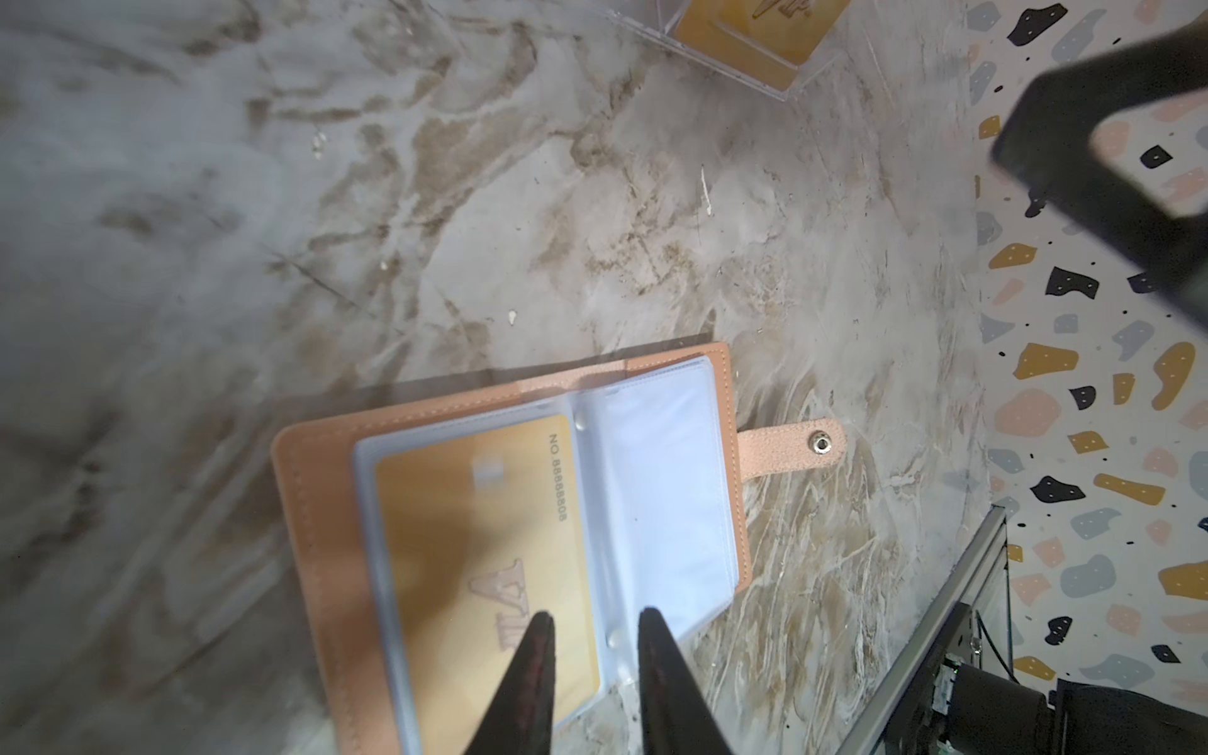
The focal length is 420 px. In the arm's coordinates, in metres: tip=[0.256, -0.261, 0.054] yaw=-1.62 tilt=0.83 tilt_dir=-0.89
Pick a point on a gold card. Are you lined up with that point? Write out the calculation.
Gold card: at (480, 496)
Where the gripper would land if it went straight down: (527, 588)
Gap right in the picture: about -0.014 m
Gap up in the picture: about 0.025 m
Picture right, in the arm's axes = (cos(yaw), sin(yaw)) = (cos(-1.62), sin(-1.62)) = (-0.049, -0.999)
Picture up, in the arm's axes = (-sin(yaw), cos(yaw)) = (0.999, -0.049)
Move = gap right * picture right + gap up * picture up = -0.014 * (-0.049, -0.999) + 0.025 * (0.999, -0.049) = (0.026, 0.013) m
Goal = tip + move = (0.256, -0.261) + (0.026, 0.013) = (0.282, -0.248) m
Length of the move = sqrt(0.026^2 + 0.013^2) = 0.029 m
Lined up (within 0.02 m)? 0.029 >= 0.02, so no
